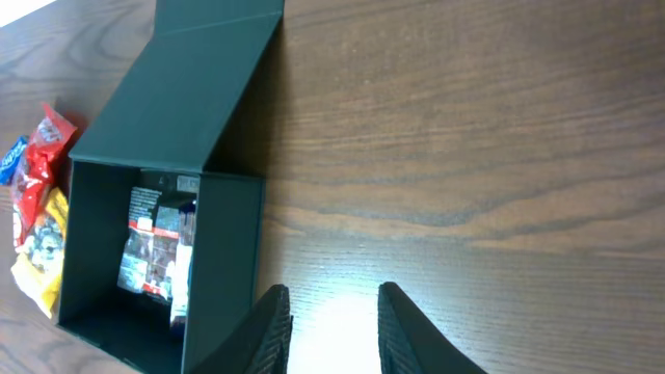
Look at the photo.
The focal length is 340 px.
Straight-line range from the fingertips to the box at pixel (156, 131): 284 millimeters.
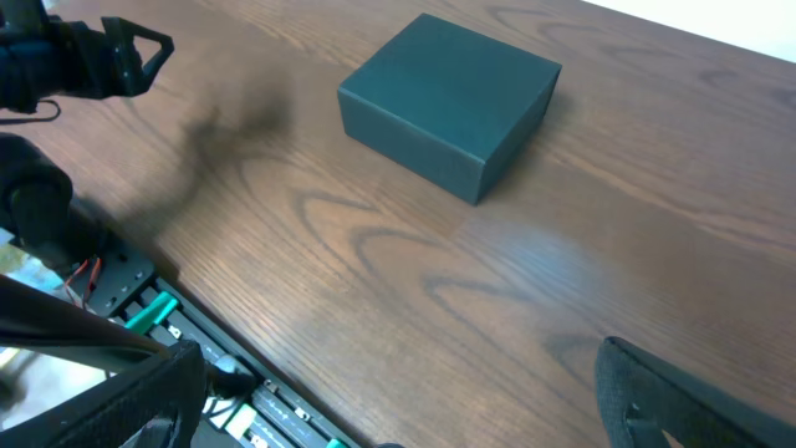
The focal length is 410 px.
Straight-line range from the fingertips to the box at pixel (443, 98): 400 millimeters.
